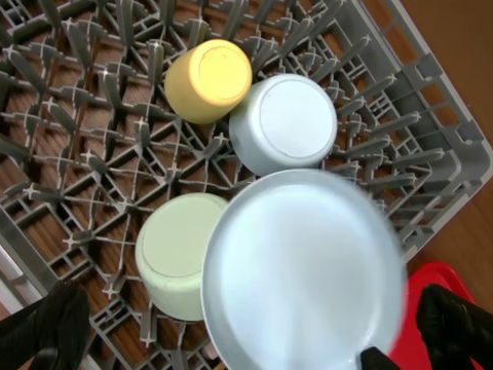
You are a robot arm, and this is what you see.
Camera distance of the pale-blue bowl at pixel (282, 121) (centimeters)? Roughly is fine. 34
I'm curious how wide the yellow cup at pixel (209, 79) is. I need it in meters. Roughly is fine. 0.06
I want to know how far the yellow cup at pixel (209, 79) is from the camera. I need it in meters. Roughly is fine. 0.29
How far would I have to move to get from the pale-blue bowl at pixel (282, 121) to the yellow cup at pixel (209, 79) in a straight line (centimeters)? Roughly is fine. 9
